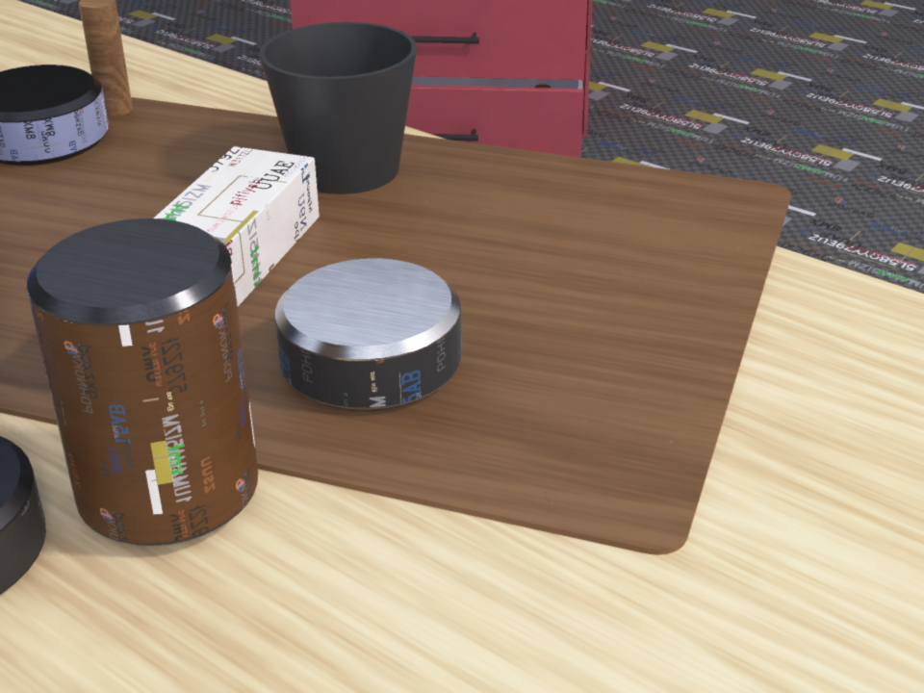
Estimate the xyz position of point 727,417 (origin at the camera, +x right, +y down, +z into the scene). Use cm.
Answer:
(11.8, 3.2, 58.8)

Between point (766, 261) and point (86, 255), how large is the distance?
0.367 meters

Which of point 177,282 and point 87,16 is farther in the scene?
point 87,16

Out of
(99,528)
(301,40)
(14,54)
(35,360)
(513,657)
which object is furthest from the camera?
(14,54)

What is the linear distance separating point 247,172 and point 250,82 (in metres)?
0.235

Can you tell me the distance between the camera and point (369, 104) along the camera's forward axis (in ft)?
2.403

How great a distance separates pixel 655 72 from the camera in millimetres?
2803

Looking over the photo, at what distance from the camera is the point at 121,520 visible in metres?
0.506

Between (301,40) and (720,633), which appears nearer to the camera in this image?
(720,633)

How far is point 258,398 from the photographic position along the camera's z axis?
59.9 cm

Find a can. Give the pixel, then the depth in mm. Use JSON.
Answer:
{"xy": [147, 378], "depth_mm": 470}

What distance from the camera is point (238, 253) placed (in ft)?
2.150

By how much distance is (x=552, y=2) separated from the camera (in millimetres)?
2239

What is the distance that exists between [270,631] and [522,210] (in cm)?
34.0

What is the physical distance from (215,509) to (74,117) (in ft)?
1.242

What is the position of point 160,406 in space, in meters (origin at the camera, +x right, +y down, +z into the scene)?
(-0.109, 0.022, 0.478)

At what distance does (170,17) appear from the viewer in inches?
123.18

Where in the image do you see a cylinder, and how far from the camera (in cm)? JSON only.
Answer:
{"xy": [107, 53], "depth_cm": 84.5}

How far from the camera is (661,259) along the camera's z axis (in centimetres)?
70.1
